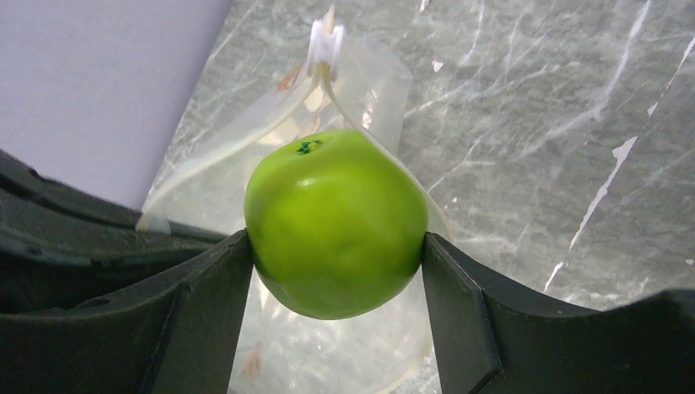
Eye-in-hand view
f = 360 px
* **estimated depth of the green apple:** 0.120m
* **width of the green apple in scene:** 0.068m
